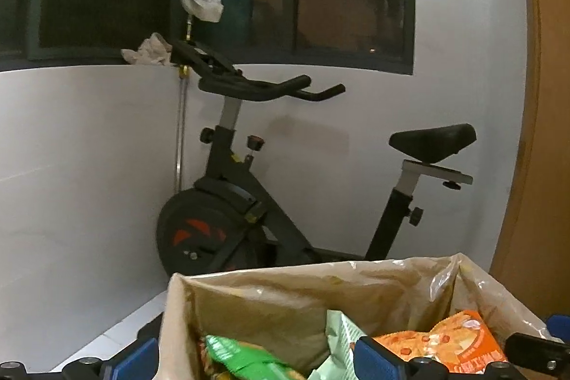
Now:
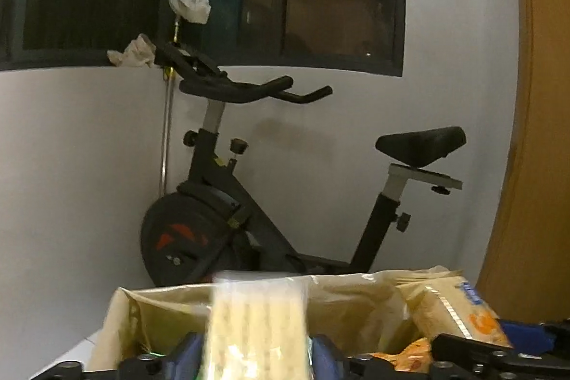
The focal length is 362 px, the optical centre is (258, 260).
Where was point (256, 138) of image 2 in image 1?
[272, 135]
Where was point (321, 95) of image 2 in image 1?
[334, 93]
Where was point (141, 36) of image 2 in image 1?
[154, 35]
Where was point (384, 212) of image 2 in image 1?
[397, 207]
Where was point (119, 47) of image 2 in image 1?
[133, 46]
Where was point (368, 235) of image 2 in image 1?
[383, 229]
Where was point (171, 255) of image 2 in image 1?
[187, 250]
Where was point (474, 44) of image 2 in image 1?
[482, 42]
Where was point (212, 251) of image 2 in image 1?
[229, 246]
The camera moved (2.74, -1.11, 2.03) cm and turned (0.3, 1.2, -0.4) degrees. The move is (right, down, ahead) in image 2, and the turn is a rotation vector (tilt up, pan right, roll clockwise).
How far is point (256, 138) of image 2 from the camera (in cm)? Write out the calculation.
Same point in image 1: (272, 135)
Lens distortion: too large to triangulate
Depth by eye ≈ 132.9 cm
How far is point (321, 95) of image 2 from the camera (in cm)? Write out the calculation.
Same point in image 1: (334, 93)
Lens distortion: too large to triangulate
Depth by eye ≈ 108.6 cm
